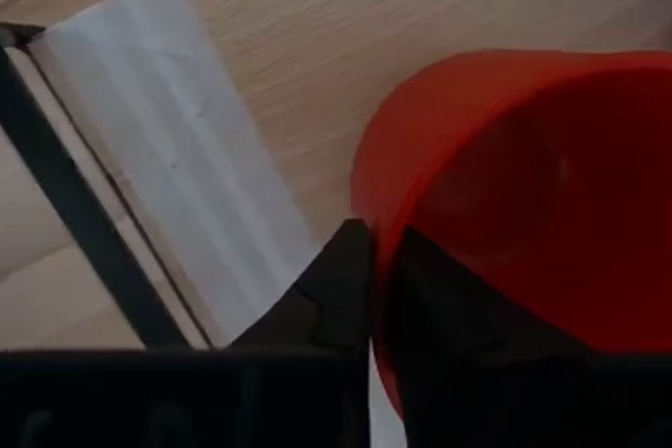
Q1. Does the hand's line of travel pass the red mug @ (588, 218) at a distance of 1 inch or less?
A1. no

